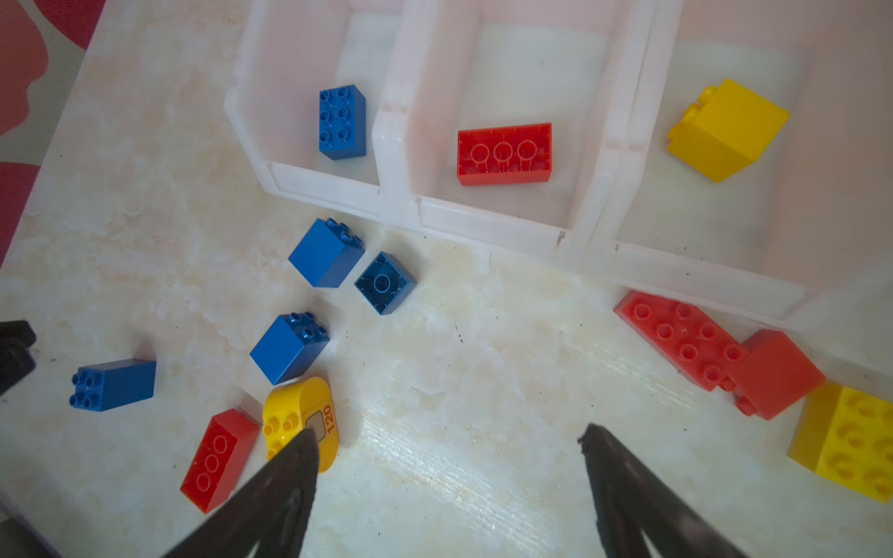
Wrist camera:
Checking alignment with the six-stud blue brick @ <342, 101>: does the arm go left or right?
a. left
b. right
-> a
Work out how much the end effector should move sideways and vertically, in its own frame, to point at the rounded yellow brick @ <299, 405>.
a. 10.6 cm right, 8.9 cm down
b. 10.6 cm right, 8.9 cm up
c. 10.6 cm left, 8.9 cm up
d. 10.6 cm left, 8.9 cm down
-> d
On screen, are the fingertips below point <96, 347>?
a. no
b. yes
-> b
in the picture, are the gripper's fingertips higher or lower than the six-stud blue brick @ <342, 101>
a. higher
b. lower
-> b
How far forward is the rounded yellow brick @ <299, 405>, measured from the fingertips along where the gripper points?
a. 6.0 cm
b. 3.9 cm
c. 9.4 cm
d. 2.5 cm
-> c
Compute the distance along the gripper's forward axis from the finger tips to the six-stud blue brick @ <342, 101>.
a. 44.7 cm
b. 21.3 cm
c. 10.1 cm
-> b
